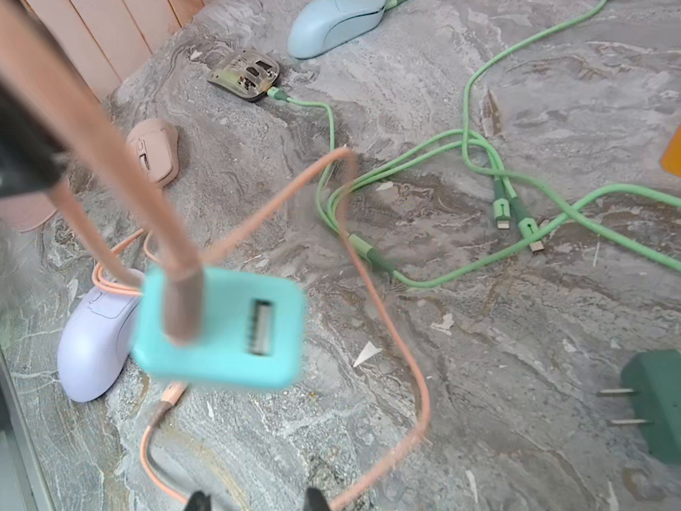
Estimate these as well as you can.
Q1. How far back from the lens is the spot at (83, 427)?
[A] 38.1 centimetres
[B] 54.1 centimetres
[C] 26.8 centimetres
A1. [C]

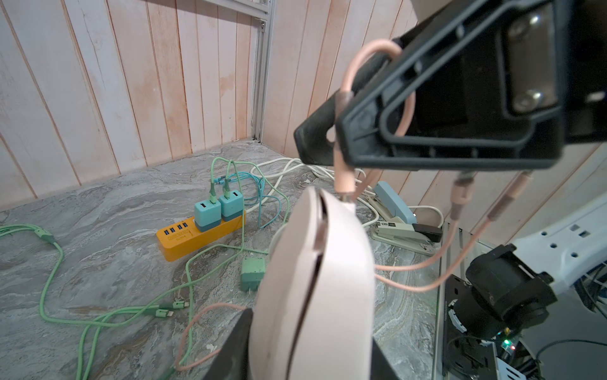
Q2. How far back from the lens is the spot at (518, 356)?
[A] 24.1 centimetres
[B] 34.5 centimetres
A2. [B]

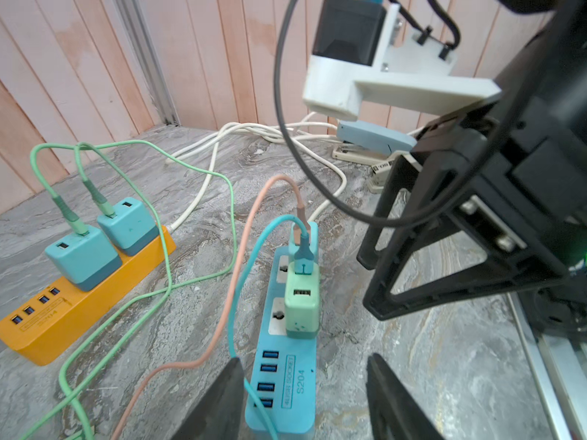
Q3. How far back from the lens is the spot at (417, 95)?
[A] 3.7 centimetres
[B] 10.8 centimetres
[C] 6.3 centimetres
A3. [B]

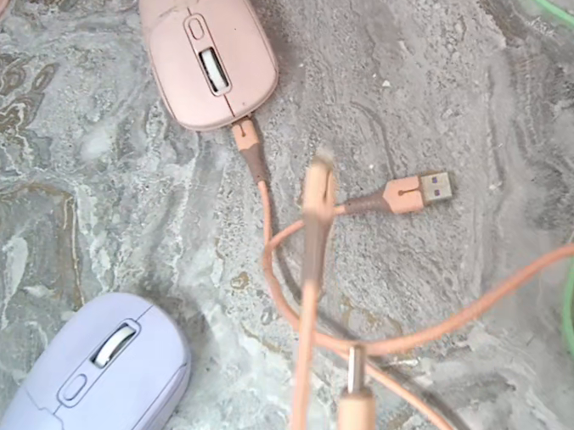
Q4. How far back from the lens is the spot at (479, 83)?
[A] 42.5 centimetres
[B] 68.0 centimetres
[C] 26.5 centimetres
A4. [C]

